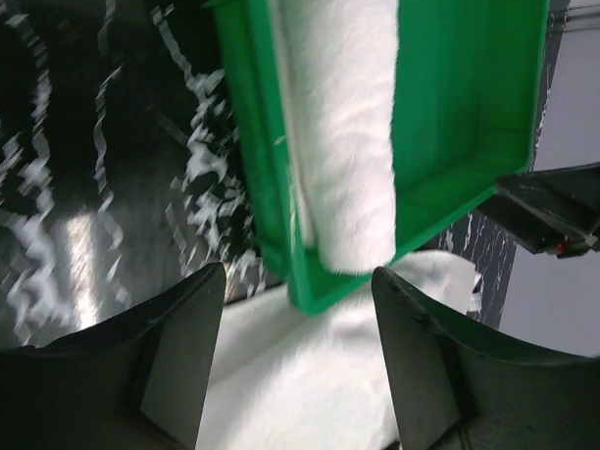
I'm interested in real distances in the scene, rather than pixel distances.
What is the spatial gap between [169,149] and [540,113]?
651mm

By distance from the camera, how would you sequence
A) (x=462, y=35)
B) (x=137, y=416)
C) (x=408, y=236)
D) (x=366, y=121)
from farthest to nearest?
1. (x=462, y=35)
2. (x=408, y=236)
3. (x=366, y=121)
4. (x=137, y=416)

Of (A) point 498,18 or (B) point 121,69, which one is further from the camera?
(A) point 498,18

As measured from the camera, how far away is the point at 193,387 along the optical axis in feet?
0.353

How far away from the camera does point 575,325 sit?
2.197ft

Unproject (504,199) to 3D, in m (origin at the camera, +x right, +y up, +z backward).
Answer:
(0.216, 0.027, -0.399)

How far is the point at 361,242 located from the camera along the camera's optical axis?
0.263m

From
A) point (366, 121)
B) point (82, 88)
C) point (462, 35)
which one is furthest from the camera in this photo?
point (462, 35)

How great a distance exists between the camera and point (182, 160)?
0.771ft

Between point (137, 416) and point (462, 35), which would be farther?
point (462, 35)

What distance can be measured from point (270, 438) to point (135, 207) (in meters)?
0.253

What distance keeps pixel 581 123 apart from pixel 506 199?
36.9 cm

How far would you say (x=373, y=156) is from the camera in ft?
0.799

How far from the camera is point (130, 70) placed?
0.204 metres

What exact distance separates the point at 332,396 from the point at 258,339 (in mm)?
144

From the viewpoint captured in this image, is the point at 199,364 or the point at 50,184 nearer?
the point at 199,364

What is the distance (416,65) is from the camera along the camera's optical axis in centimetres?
35.8

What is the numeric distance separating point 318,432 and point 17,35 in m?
0.410

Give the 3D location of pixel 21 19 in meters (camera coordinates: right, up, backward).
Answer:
(-0.125, 0.092, -0.171)

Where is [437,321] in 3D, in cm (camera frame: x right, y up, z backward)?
(3.2, -2.2, -8.8)

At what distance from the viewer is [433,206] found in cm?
37.0

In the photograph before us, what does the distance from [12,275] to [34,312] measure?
0.024 m

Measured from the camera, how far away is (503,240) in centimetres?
61.5
